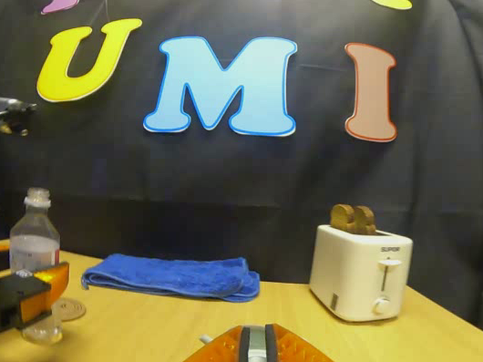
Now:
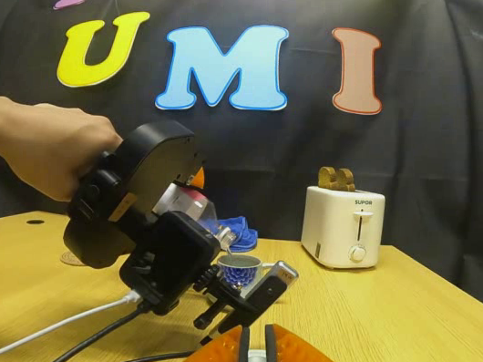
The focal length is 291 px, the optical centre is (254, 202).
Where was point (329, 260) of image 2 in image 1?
[348, 313]
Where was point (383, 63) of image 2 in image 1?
[398, 83]
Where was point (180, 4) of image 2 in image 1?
[177, 11]
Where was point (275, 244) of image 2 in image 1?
[280, 288]
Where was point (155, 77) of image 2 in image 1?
[144, 93]
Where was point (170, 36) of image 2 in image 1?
[164, 47]
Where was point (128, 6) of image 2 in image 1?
[119, 13]
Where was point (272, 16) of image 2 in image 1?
[279, 28]
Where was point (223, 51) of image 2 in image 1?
[223, 66]
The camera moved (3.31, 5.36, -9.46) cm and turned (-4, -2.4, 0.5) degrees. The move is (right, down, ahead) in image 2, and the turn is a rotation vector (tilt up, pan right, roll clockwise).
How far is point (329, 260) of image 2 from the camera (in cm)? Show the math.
In image 1: (348, 313)
Lens distortion: too large to triangulate
Depth by eye ≈ 53.9 cm
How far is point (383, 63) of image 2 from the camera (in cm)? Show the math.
In image 1: (398, 83)
Lens distortion: too large to triangulate
Depth by eye ≈ 72.0 cm
